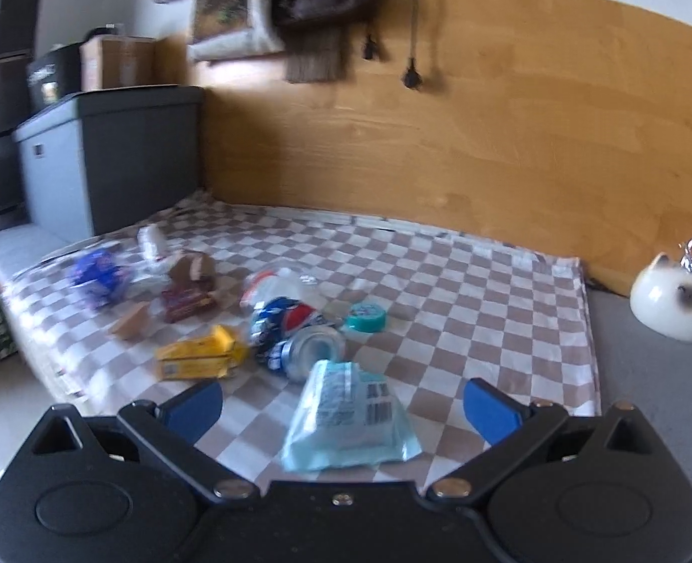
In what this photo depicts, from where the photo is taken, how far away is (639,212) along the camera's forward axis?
1.671 ft

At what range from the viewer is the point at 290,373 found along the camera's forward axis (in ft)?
1.151

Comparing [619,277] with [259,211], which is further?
[259,211]

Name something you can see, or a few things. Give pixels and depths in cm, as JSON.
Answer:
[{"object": "checked cloth", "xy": [464, 293], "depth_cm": 55.1}]

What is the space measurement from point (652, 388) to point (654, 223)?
13.21 inches

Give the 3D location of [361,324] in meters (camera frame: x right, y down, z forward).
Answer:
(0.019, 0.052, 0.455)

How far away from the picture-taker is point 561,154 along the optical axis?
0.552 metres

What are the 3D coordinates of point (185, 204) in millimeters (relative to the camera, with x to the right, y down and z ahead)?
(-423, -204, 907)

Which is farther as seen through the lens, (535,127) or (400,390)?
(535,127)

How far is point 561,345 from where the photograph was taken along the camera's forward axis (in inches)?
16.61

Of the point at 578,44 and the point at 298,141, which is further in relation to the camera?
the point at 298,141

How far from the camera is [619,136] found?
484 mm

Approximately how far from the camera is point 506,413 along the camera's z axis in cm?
9.5

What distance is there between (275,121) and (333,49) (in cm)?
22.8

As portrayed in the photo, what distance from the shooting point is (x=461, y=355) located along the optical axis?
1.351 feet

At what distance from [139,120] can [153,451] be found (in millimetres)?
898

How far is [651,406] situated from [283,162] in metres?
0.841

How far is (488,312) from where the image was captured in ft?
1.638
